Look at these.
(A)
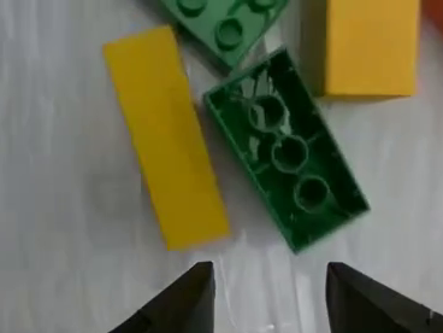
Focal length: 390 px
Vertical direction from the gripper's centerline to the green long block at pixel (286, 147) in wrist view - up
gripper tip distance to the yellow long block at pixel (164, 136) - 63 mm
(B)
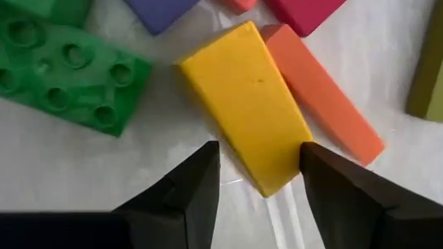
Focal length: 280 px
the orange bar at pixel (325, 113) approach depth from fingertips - 14 mm
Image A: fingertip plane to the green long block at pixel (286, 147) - 41 mm
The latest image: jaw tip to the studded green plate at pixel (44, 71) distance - 80 mm
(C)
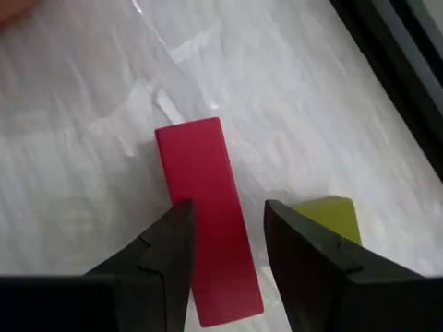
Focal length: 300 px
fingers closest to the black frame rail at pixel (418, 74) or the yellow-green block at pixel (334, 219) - the yellow-green block
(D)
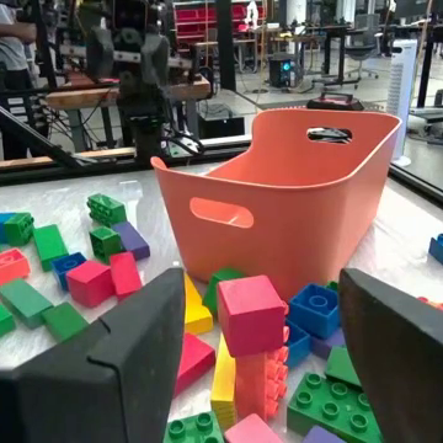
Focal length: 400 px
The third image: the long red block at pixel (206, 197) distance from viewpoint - 104 mm
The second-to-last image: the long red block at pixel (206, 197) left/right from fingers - left by 7 mm
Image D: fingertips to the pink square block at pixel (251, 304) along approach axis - 86 mm
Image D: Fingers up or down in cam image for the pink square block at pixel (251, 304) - down
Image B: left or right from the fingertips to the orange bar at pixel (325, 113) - right
